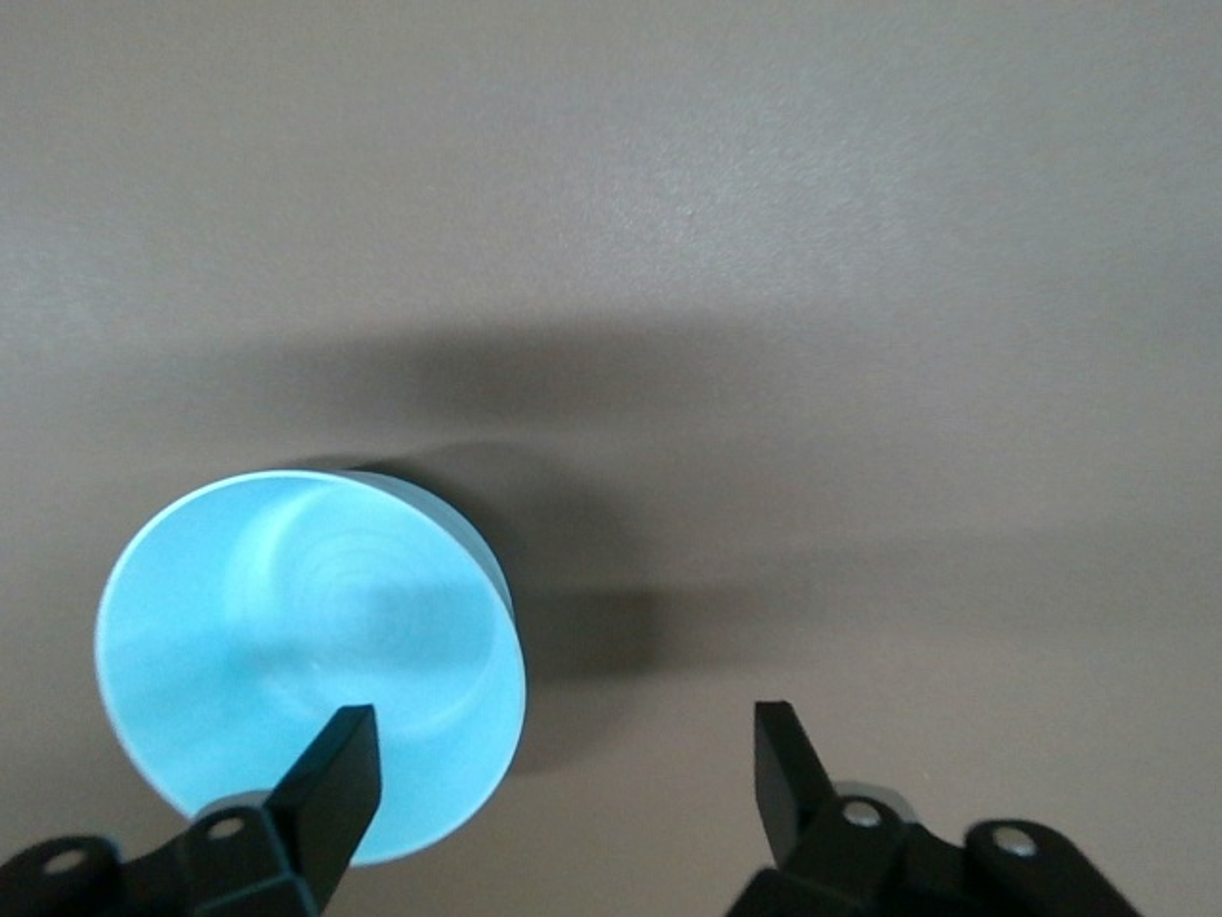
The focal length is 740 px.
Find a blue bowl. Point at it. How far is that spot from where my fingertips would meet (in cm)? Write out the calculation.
Where the fingertips would meet: pixel (567, 730), depth ≈ 16.4 cm
Blue bowl: pixel (281, 597), depth ≈ 24.3 cm
Ahead = object depth − fingertip depth = 24.3 − 16.4 = 7.9 cm
Right of the fingertips ≈ -10.0 cm
Down from the fingertips ≈ -1.5 cm
Straight-line distance = √(ahead² + right² + down²) = √(7.9² + (-10.0)² + (-1.5)²) = 12.8 cm
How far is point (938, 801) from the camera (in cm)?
25.4
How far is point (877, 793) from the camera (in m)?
0.26
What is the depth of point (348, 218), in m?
0.22
